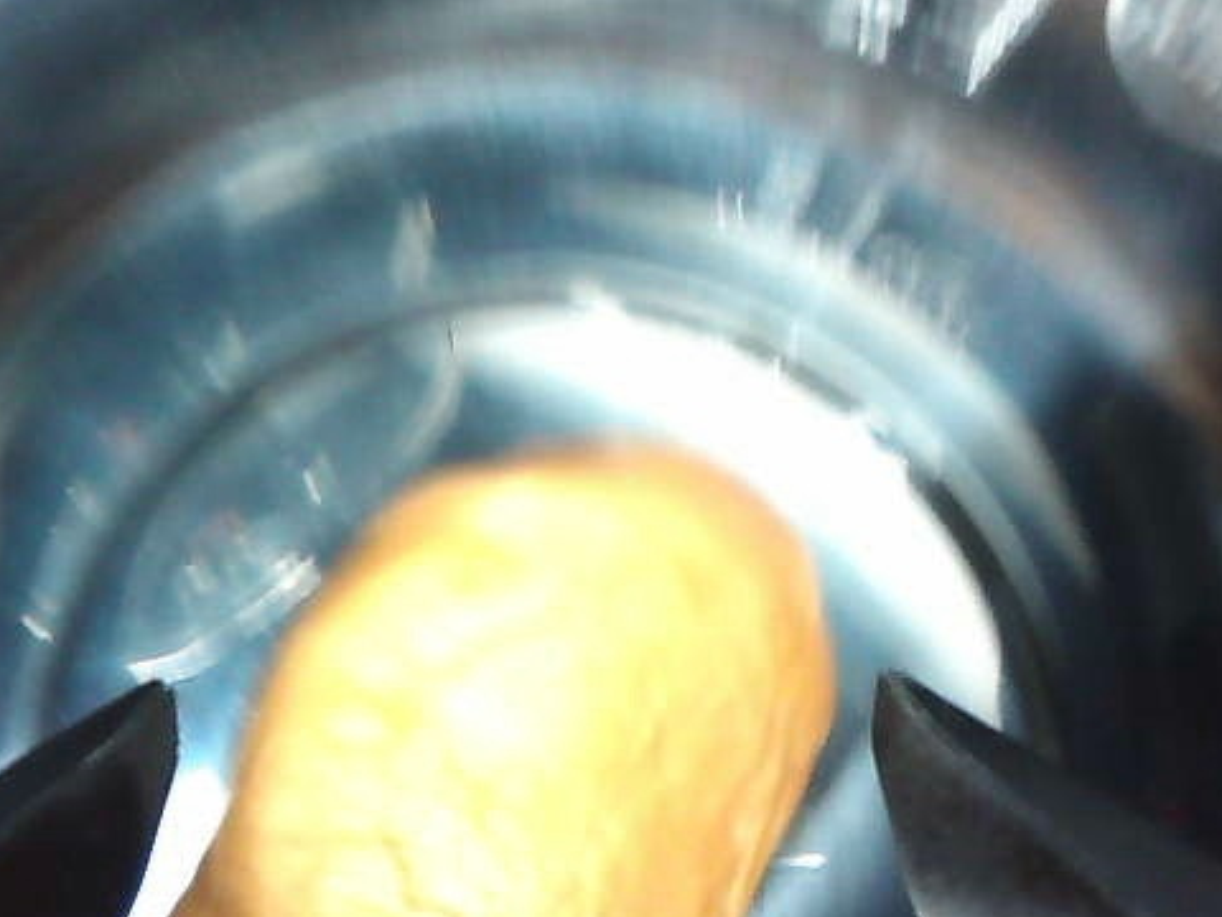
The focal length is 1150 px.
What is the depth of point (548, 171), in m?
0.147
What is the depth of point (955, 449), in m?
0.151
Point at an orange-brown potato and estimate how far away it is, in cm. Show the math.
Position in the image: (530, 778)
Opposite edges: (263, 693), (749, 905)
Span in pixels = sqrt((749 - 263)**2 + (905 - 693)**2) = 530 px
Physical span ~ 4.2 cm
Depth = focal length * physical span / span in pixels = 1150 * 4.2 / 530 = 9.1 cm
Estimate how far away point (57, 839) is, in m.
0.097
